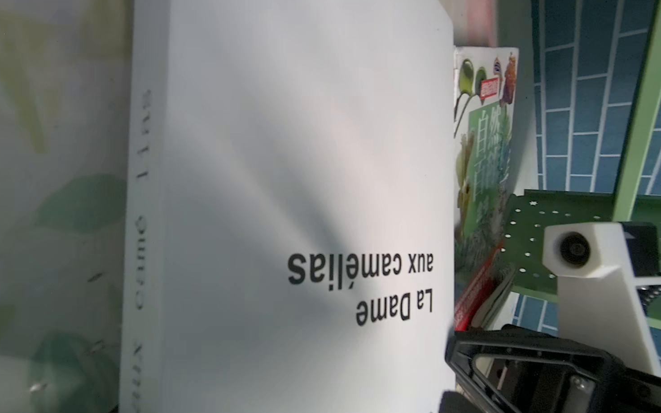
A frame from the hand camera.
Q1. Estimate the distance between the camera and point (317, 288).
A1. 9.7 cm

Q2. Estimate the distance between the camera and point (578, 397).
A2. 15.9 cm

Q3. Estimate the distance between the camera and point (279, 98).
A3. 8.7 cm

Q4. Estimate the distance between the camera and point (480, 259).
A4. 31.6 cm

Q5. Estimate the distance between the camera and point (594, 230).
A5. 18.6 cm

